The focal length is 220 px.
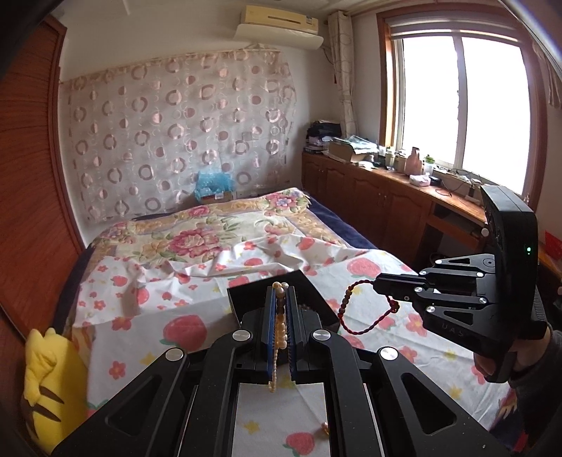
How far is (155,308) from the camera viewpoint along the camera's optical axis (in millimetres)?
580

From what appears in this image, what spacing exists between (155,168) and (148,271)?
4.170ft

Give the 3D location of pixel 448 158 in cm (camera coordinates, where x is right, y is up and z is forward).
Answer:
(137.3, 66.5, 128.6)

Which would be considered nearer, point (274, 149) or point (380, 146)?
point (380, 146)

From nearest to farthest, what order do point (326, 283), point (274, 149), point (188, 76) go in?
point (326, 283), point (188, 76), point (274, 149)

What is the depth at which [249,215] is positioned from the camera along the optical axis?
131.6 cm

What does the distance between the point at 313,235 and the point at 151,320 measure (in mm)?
908

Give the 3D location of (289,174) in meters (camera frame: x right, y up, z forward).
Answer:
(0.094, 0.706, 2.283)

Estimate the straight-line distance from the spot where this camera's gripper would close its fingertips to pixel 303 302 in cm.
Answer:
24.2

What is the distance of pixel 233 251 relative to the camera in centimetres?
97.0

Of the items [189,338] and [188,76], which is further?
[188,76]

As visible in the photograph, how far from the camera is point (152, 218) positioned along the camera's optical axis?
125.1cm

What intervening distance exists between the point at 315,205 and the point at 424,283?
1292mm

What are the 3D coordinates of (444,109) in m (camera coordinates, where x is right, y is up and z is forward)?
(1.345, 1.063, 1.137)

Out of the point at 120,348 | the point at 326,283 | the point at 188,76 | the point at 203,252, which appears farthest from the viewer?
the point at 188,76

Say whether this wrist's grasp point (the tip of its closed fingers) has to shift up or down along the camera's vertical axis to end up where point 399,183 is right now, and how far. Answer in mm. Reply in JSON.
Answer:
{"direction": "up", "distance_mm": 415}

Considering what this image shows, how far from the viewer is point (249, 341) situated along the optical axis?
79 mm

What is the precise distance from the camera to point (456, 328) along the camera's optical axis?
0.104 metres

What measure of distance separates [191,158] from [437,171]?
2.106 metres

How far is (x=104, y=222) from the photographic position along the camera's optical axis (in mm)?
1593

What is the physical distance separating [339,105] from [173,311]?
2292 millimetres

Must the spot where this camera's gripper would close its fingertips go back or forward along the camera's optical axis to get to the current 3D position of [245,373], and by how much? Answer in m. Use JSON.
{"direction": "back", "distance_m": 0.062}

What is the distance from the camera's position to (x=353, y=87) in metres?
1.709

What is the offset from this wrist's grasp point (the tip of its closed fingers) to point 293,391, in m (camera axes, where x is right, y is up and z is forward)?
(0.017, -0.164, 0.101)

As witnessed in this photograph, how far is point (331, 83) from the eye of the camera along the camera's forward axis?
6.359 feet

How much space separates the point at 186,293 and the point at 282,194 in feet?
3.283

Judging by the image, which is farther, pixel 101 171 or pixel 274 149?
pixel 274 149
